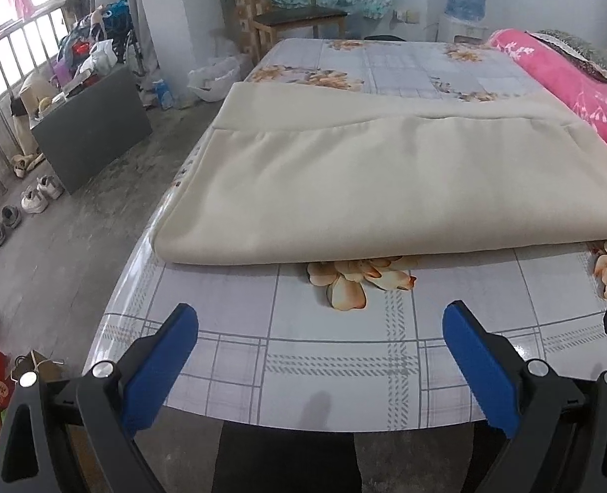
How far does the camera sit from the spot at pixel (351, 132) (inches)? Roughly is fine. It's about 11 in away.
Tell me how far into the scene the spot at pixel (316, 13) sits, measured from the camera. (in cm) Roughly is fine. That's 117 cm.
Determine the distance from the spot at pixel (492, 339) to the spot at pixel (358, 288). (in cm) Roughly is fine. My estimate is 14 cm.
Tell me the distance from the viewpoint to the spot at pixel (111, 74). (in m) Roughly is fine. Around 1.01 m.
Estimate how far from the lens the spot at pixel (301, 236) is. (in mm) 216 mm from the camera.
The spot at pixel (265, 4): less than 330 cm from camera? yes
